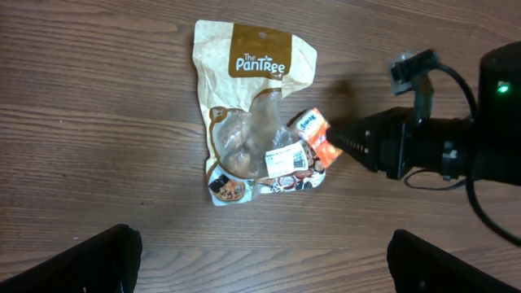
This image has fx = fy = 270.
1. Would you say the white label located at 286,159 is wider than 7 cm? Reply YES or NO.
NO
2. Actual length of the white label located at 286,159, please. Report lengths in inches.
1.9 in
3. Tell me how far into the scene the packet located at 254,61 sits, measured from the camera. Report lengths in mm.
289 mm
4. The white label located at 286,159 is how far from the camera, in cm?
30.7 cm
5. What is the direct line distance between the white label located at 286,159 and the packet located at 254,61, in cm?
11.6 cm
